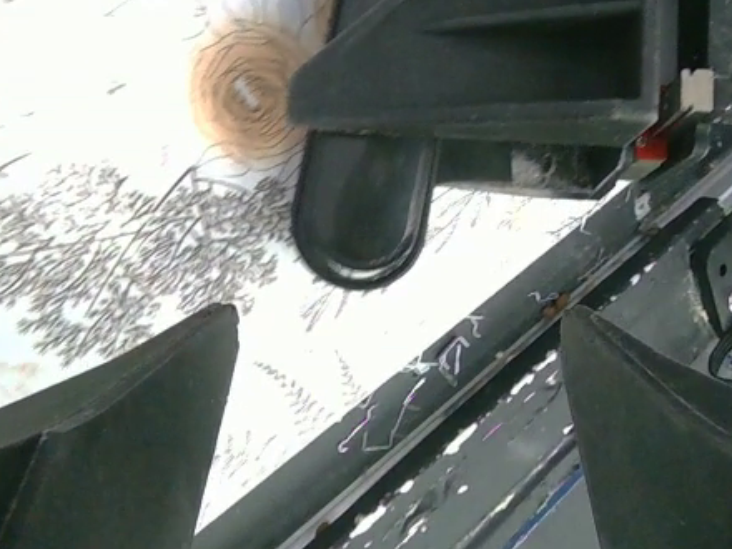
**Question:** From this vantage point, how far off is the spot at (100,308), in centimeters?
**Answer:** ~18.6 cm.

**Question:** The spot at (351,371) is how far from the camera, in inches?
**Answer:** ~9.0 in.

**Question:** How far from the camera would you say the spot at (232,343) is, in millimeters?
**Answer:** ~153 mm.

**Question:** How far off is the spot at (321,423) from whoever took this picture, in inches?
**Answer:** ~8.9 in.

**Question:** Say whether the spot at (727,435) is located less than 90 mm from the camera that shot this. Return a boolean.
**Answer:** True

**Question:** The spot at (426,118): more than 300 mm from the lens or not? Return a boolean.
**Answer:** False

